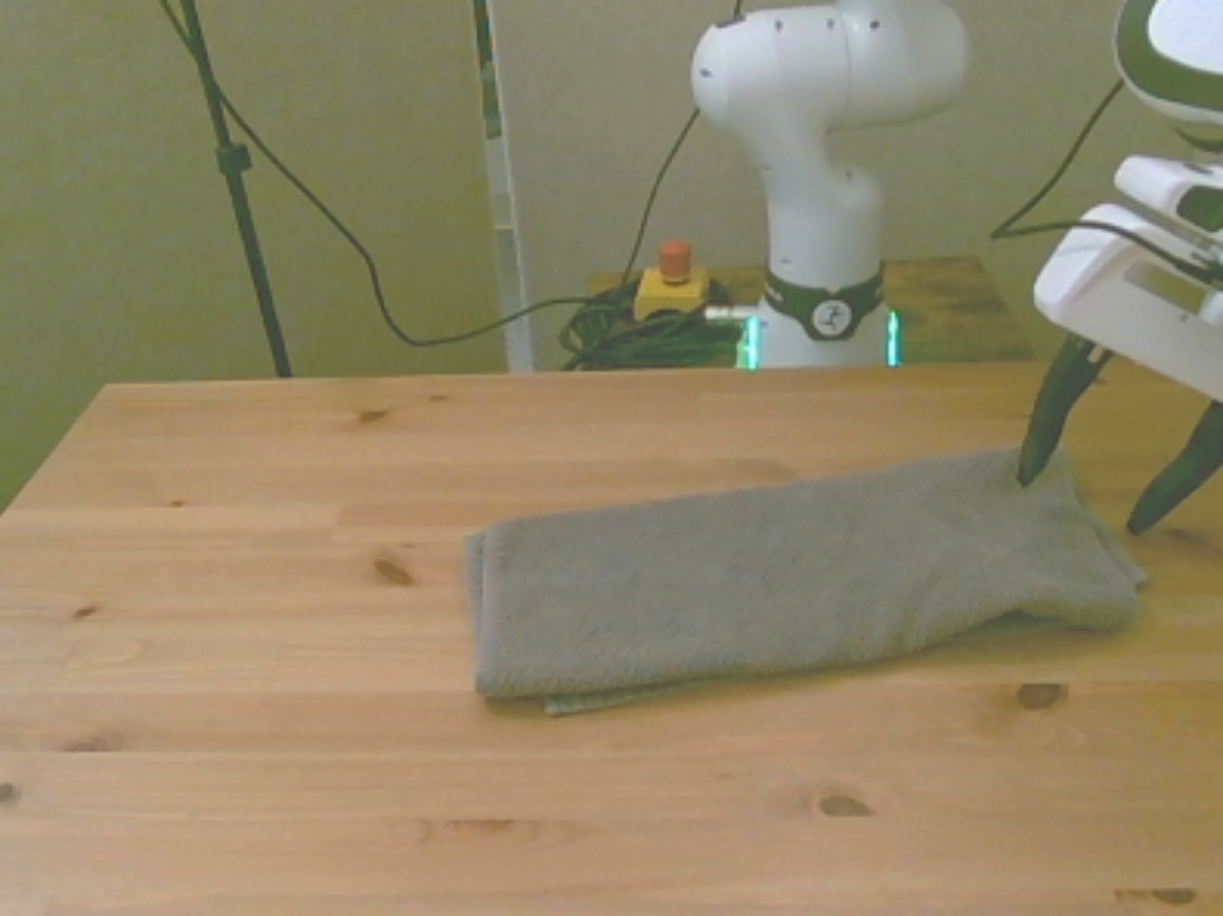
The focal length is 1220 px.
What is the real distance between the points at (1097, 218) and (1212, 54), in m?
0.103
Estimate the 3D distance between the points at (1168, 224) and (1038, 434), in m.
0.145
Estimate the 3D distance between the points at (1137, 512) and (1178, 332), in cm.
12.9
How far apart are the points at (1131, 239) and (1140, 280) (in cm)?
2.9
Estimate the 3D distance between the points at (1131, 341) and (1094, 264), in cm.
5.8
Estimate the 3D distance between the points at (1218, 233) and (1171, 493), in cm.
17.4
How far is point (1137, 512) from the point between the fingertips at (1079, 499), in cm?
4.1
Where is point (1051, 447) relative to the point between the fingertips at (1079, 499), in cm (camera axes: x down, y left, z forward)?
-3.3, 2.8, -3.0
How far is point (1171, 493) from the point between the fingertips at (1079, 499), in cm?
5.6
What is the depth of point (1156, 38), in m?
0.684
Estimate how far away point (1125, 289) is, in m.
0.695
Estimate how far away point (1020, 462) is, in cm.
76.2
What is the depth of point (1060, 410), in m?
0.732
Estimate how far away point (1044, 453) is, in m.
0.744
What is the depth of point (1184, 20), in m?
0.674
